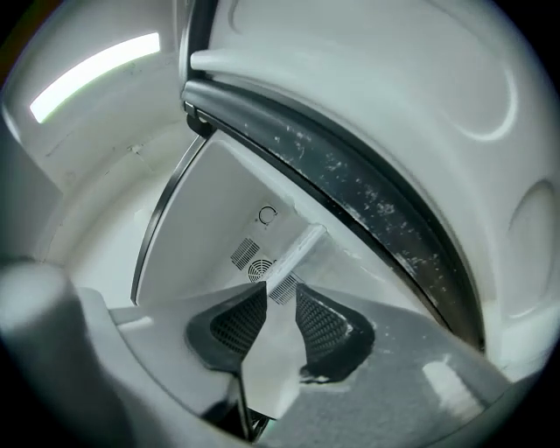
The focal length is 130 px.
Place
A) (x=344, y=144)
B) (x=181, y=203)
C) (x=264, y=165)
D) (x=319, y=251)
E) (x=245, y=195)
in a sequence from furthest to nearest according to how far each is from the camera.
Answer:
(x=319, y=251) → (x=245, y=195) → (x=181, y=203) → (x=264, y=165) → (x=344, y=144)

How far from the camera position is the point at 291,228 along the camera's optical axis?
0.307 m

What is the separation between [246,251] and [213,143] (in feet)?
0.852

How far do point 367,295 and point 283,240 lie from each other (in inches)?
9.84

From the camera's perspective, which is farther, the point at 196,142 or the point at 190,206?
the point at 190,206

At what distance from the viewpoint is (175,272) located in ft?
0.706

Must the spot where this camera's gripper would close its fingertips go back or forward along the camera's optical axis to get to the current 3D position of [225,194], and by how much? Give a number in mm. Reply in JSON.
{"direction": "forward", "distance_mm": 93}

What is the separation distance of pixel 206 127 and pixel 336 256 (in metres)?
0.329

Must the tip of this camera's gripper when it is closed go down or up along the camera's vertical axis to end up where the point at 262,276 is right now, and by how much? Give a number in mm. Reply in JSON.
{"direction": "down", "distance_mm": 80}

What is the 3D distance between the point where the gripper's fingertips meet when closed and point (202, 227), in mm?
169

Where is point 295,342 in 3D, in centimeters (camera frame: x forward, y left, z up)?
(29.3, -4.0, -34.0)

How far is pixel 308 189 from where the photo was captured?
7.1cm

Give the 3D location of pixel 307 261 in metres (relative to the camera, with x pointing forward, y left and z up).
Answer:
(0.300, -0.063, -0.094)

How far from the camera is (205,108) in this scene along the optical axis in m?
0.069

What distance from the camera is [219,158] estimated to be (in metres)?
0.143

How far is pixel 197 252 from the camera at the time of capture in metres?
0.241

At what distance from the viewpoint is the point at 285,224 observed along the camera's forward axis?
309mm

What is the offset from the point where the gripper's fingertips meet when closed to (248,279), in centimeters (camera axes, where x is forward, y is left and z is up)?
(21.7, 7.6, -10.0)

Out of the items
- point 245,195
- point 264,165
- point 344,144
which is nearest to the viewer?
point 344,144

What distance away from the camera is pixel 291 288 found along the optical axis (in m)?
0.306

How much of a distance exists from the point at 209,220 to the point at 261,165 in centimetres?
15.3

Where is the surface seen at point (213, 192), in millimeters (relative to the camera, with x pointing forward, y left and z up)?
(175, 97, 41)

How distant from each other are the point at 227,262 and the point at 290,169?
33.6 cm

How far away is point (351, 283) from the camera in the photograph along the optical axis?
0.913ft

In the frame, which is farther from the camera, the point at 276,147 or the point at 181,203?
the point at 181,203

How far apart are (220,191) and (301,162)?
16.5cm

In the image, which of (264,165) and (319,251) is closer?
(264,165)
